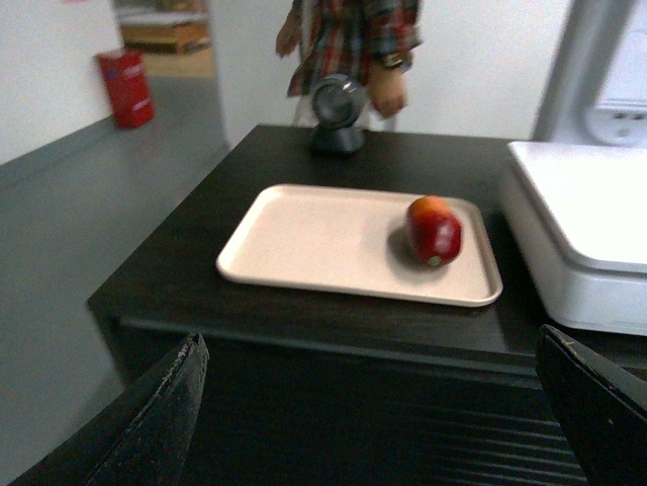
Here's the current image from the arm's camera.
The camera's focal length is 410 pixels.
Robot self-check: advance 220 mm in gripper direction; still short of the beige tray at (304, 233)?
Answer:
yes
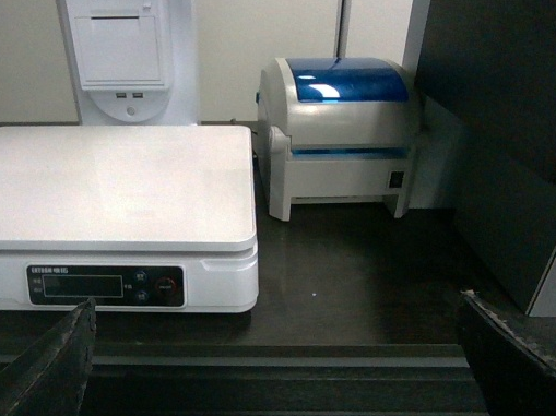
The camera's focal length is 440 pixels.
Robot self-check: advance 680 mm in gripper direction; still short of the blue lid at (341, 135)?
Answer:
no
